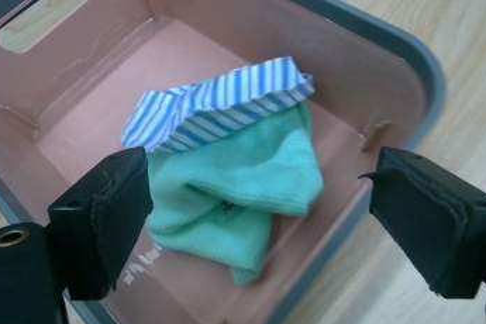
Checking: how far is the green cloth located at <248, 176> from my camera right now? Roughly is fine.

18 cm.

I'd like the real length of the blue-and-white striped cloth located at <186, 116>, please. Roughly is fine.

13 cm.

Tell me how far into the scene the blue-and-white striped cloth located at <186, 116> sits, measured from the camera. Roughly is fine.

18 cm.

